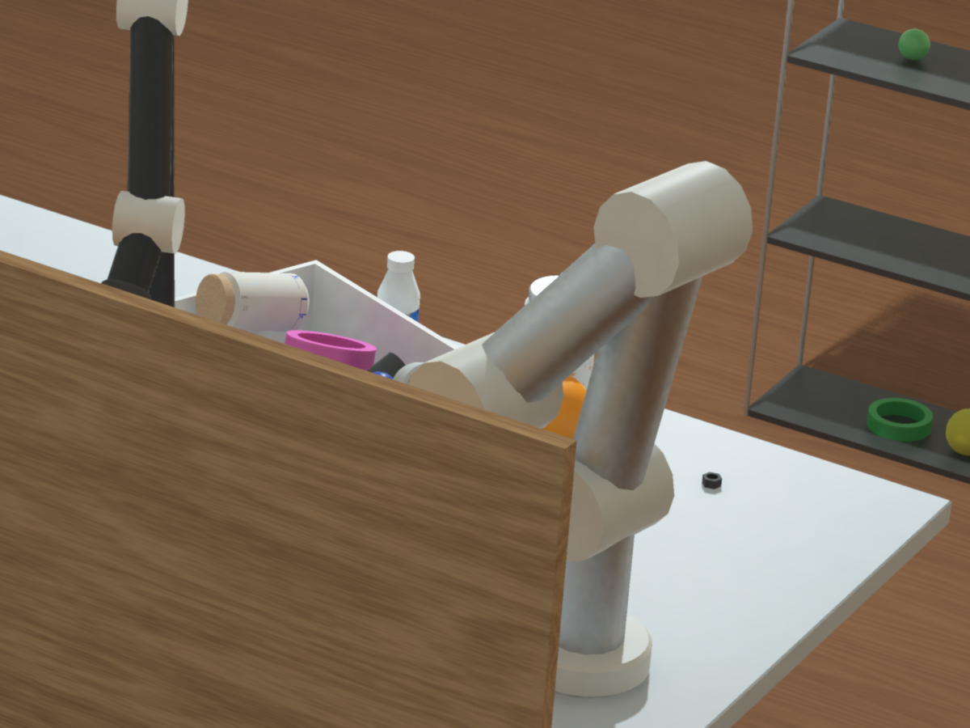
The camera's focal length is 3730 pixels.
The nut at x=711, y=480 is at a depth of 13.3 feet.
The camera's distance to the jar at x=254, y=300 comes out to 13.5 feet.
The spot at x=272, y=301 is at a depth of 13.5 feet.
The real-world distance between the jar at x=254, y=300 and the spot at x=415, y=184 is approximately 7.9 feet.
When the spot at x=415, y=184 and the spot at x=273, y=281 are compared by distance to the camera, the closer is the spot at x=273, y=281.
From the viewpoint of this photo, the spot at x=651, y=477 is 11.9 feet away.
